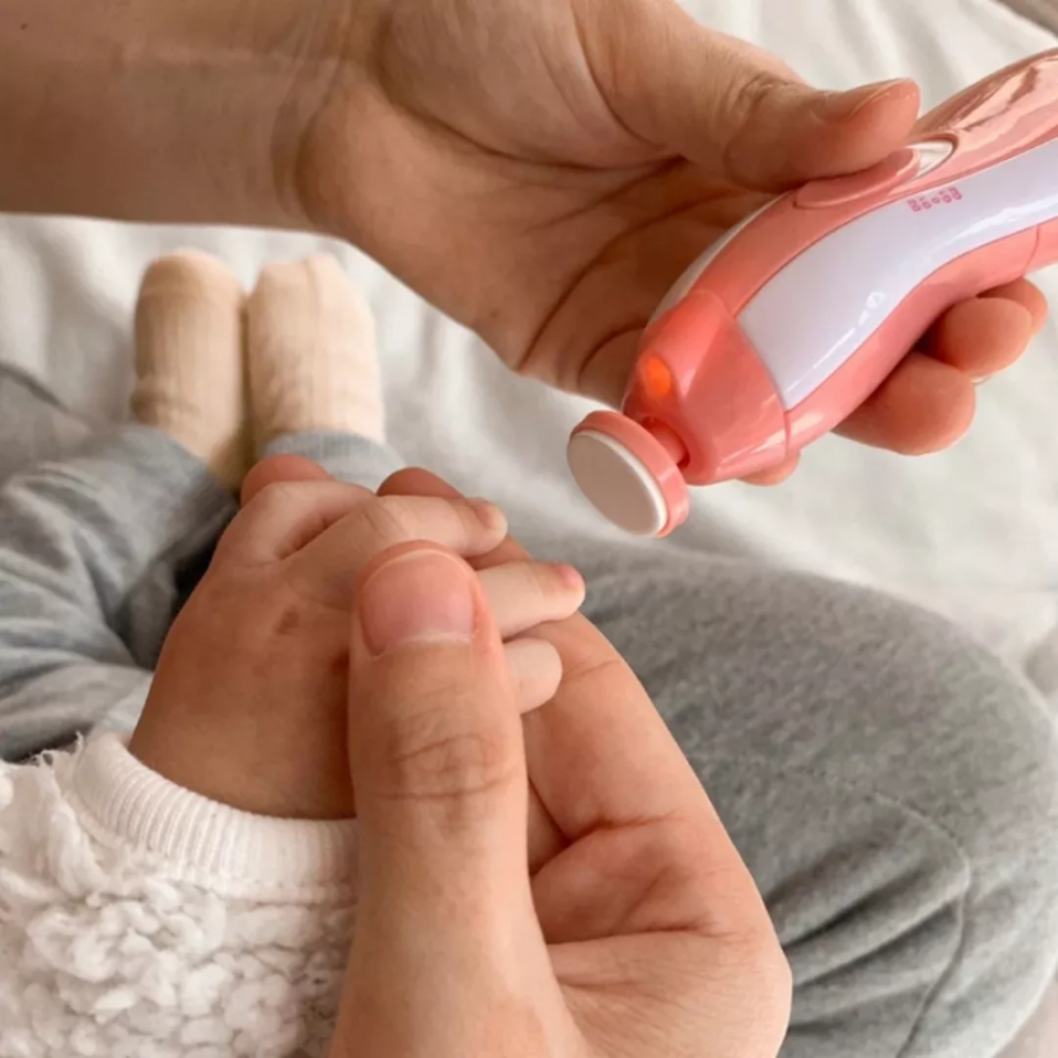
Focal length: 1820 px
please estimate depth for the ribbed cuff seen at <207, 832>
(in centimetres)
roughly 27.7 centimetres
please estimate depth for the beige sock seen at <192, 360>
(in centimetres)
roughly 49.8 centimetres
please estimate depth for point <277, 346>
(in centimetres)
roughly 50.7 centimetres
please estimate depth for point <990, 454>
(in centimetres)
roughly 51.4 centimetres
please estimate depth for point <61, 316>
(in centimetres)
roughly 51.8 centimetres
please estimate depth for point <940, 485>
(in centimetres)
roughly 51.1 centimetres
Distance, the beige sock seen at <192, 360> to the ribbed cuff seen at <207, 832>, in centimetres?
roughly 24.3 centimetres
